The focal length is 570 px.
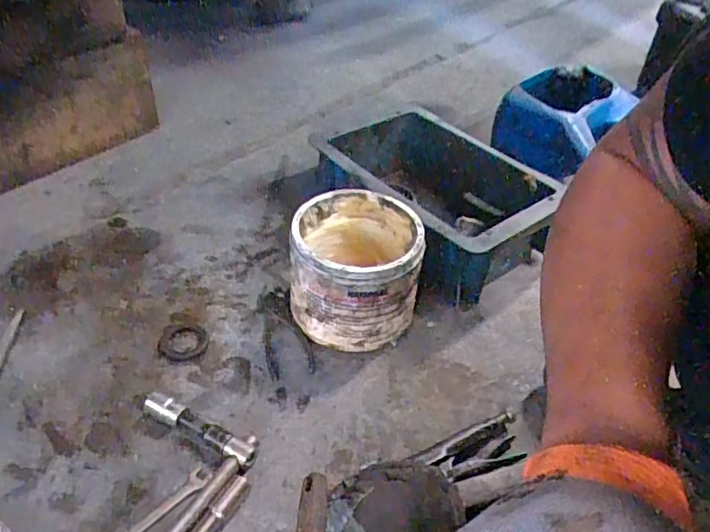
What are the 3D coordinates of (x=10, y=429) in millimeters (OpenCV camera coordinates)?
(-353, 167, 586)

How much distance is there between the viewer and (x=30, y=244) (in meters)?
0.801

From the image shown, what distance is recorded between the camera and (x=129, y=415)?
596mm

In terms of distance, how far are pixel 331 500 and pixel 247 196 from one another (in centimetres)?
53.1

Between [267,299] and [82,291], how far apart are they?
0.238m

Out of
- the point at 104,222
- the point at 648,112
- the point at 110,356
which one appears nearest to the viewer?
the point at 648,112

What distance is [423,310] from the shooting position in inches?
27.56

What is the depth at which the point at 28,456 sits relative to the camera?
565 millimetres

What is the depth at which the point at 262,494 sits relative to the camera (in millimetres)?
535

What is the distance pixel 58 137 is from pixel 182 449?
2.080 ft

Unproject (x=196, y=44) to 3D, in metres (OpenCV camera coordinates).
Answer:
(-0.253, -0.355, 0.915)

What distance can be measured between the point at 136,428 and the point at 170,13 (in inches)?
23.33

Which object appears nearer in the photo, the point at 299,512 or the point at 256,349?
the point at 299,512

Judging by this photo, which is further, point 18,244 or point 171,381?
point 18,244

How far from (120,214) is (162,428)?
0.414 metres

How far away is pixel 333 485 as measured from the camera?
54.5 centimetres

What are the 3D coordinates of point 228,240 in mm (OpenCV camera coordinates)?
(-184, -37, 832)

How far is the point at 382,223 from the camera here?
734 mm

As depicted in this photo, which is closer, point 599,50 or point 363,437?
point 363,437

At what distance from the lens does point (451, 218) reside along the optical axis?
848 millimetres

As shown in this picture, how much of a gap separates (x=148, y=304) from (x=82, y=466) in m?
0.227

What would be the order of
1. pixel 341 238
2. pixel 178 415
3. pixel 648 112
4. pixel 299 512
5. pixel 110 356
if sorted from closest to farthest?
1. pixel 648 112
2. pixel 299 512
3. pixel 178 415
4. pixel 110 356
5. pixel 341 238

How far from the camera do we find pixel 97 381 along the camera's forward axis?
2.067 feet
